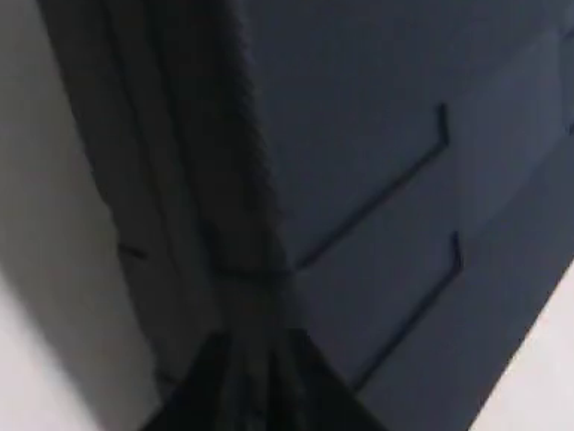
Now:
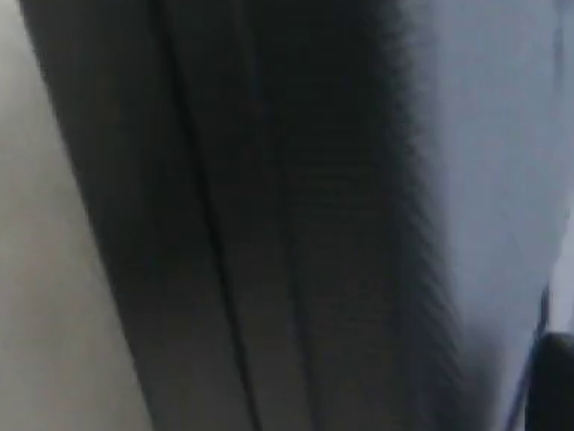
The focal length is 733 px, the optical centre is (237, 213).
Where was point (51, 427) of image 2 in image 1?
[63, 240]
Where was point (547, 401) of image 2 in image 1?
on the gripper
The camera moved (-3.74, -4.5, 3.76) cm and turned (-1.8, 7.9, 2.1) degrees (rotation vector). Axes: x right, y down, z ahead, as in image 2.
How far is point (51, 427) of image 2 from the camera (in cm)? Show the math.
Same point in image 1: (63, 240)
Lens distortion: small
With the camera's turn undone = (63, 240) rotated by (1.8, -7.9, -2.1) degrees = (-47, 226)
Disparity in y = 226 - 427 = -201 px
Pixels from centre = 226 - 213 = 13 px
Depth = (focal length × move down - pixels from centre × move ahead) / disparity = (733 × (-4.5) - 13 × 3.76) / (-201) = (-3298.5 - 48.88) / (-201) = -3347.38 / (-201) = 16.7 cm
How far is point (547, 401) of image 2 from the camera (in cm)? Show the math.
Same point in image 1: it moves with the camera, so can't triangulate
Estimated depth ≈ 9.9 cm
